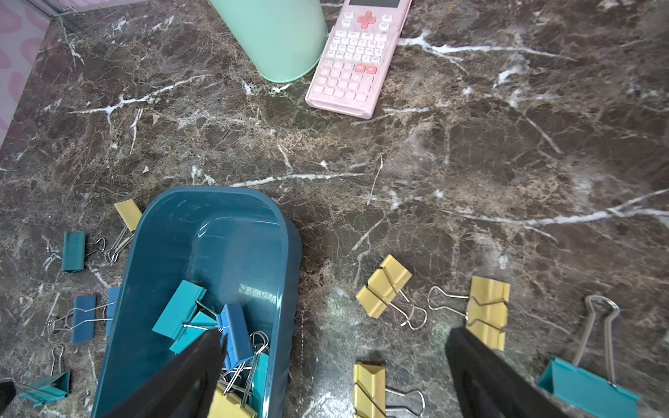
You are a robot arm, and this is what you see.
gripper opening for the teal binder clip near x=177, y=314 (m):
0.029
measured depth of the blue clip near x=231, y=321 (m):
0.225
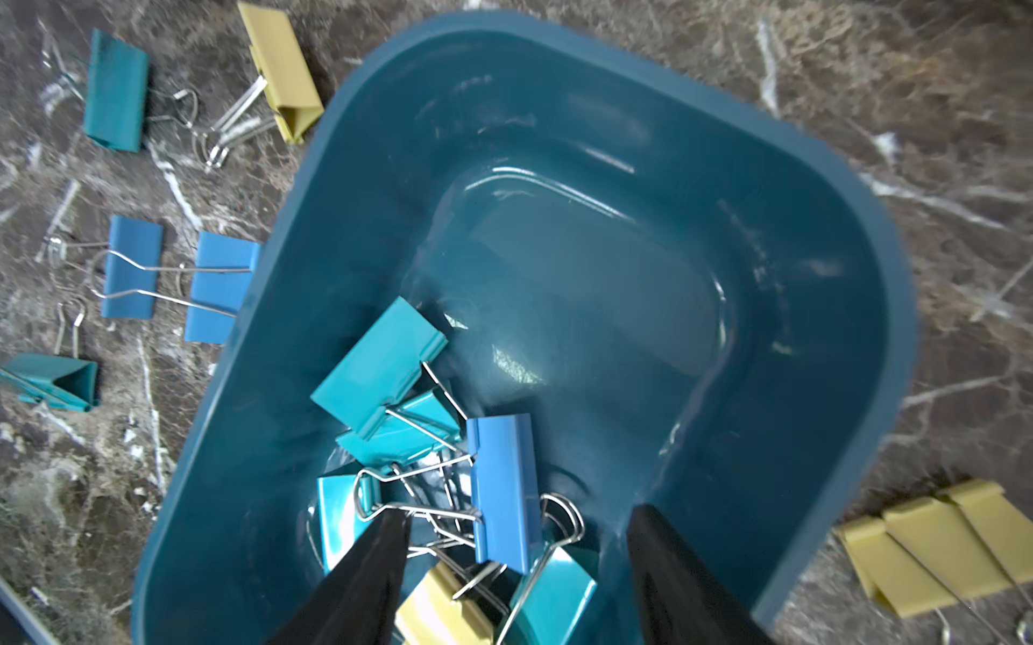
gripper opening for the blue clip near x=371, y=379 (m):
0.027
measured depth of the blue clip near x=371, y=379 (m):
0.144
